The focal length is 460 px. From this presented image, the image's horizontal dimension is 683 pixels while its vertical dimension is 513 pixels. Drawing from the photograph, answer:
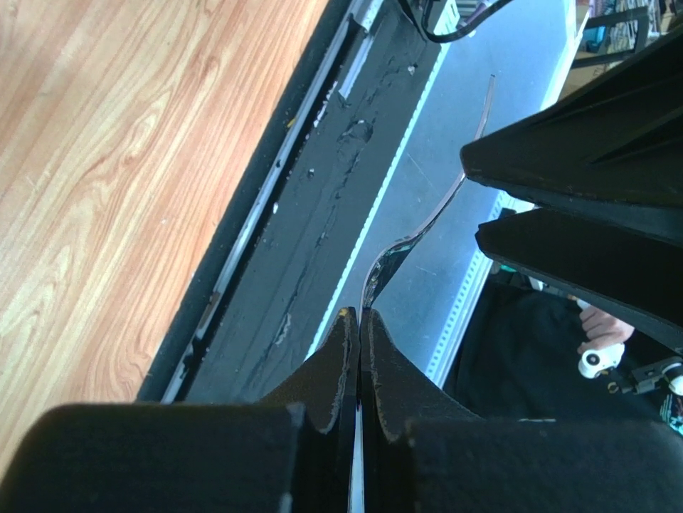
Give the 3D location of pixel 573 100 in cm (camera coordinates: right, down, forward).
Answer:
(6.8, -4.6, 13.1)

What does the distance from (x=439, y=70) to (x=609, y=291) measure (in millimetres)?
384

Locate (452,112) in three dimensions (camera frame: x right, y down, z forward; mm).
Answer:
(128, -165, 526)

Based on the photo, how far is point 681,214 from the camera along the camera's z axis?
101mm

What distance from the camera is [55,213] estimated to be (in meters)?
0.226

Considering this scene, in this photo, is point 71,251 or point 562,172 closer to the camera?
point 562,172

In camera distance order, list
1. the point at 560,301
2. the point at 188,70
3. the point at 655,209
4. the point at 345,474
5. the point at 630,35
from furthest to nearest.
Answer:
the point at 630,35
the point at 560,301
the point at 188,70
the point at 655,209
the point at 345,474

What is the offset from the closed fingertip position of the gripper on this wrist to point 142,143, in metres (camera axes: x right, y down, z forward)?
(-0.111, -0.080, 0.101)

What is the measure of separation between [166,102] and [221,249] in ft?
0.343

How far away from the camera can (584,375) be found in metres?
0.923

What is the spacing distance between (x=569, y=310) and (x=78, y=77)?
105.1 cm

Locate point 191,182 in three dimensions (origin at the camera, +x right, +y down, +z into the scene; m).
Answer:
(-0.090, -0.044, 0.281)

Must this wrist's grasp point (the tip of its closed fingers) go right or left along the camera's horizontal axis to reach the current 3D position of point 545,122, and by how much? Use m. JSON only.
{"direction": "right", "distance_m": 0.056}

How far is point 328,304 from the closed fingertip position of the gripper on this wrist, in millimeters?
282

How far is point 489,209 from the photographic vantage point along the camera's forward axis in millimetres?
732

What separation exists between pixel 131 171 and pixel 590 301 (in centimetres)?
22.6

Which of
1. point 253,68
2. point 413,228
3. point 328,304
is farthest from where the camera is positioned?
point 413,228

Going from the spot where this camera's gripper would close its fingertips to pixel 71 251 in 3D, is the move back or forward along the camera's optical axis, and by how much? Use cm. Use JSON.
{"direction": "forward", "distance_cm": 8.7}

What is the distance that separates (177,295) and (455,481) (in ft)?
0.952

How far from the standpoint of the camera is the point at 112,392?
280mm

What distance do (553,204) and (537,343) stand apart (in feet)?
3.123

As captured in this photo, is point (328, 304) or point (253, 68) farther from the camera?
point (328, 304)

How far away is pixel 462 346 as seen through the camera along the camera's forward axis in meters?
1.035

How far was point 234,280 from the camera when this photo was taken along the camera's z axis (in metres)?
0.338

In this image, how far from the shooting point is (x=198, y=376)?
1.088ft

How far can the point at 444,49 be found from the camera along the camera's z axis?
466 mm

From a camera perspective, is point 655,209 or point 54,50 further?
point 54,50
